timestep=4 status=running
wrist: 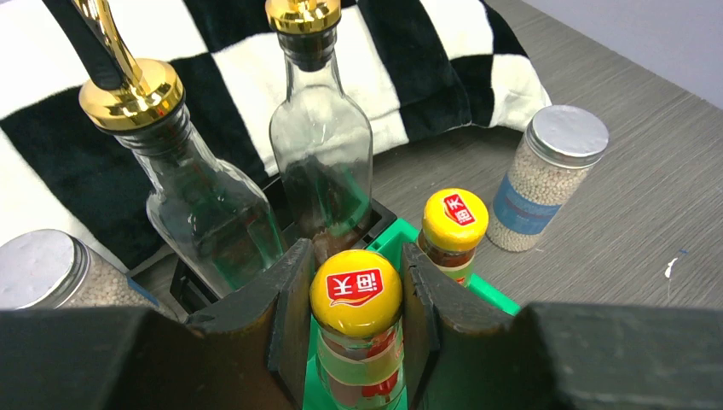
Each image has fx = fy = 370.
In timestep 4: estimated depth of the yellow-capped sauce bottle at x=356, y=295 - 4.9 inches
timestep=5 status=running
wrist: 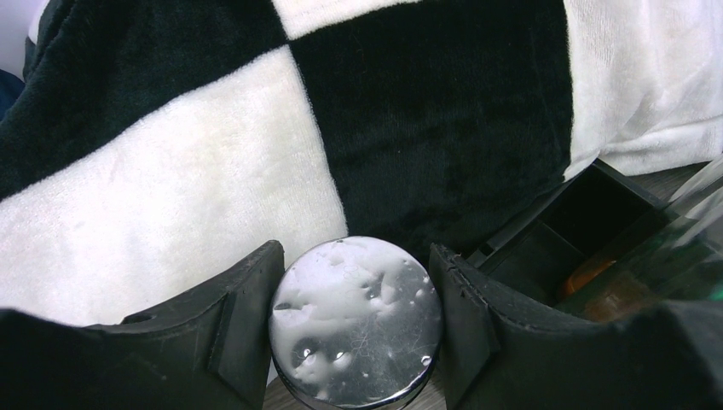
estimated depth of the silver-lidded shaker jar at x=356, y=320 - 4.5 inches
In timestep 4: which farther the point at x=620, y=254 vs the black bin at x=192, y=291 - the point at x=620, y=254
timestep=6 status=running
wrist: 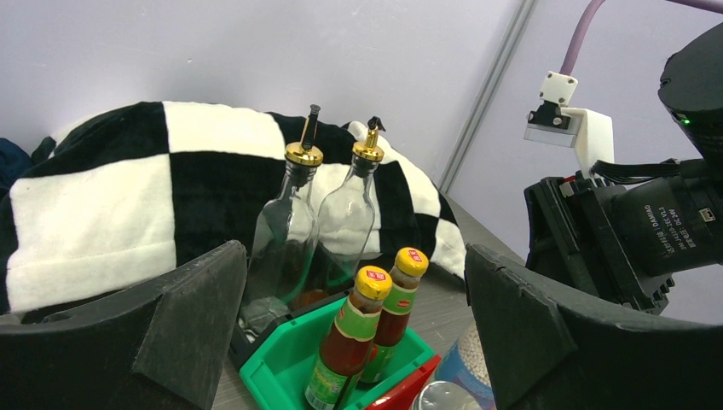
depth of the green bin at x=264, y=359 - 15.4 inches
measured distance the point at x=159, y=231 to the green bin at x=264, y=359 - 7.5 inches
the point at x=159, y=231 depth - 16.8 inches
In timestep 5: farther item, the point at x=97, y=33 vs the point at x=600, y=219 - the point at x=600, y=219
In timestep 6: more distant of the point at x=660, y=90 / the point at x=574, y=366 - the point at x=660, y=90
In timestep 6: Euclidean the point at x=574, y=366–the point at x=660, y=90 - 6.5 inches
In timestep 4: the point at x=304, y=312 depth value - 4.8 inches
